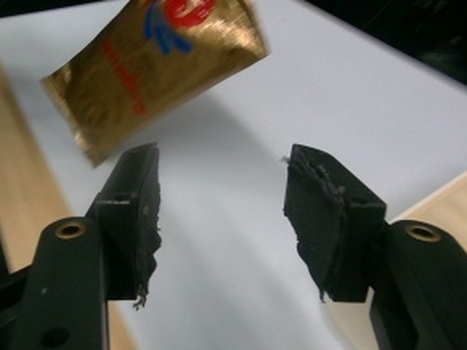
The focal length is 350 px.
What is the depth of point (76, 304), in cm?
5.2
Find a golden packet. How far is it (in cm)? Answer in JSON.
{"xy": [180, 39], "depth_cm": 24.3}
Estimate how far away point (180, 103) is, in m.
0.265
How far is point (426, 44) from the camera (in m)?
1.783
